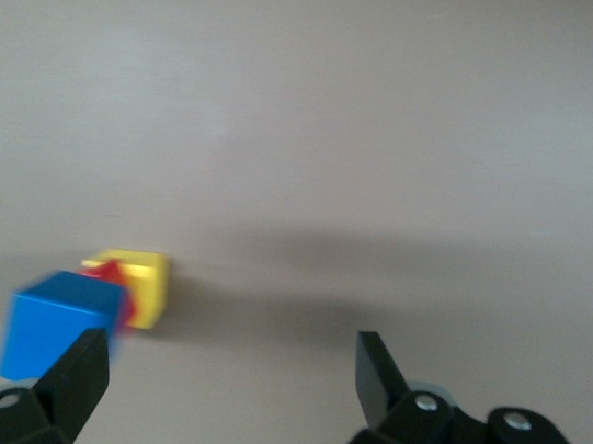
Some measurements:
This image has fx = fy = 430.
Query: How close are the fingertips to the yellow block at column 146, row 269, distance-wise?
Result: ~19.5 cm
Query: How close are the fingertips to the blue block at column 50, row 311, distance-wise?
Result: ~14.0 cm
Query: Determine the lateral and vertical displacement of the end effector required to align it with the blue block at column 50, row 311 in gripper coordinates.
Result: left: 11.3 cm, down: 2.2 cm
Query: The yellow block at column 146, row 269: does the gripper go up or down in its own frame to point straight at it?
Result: down
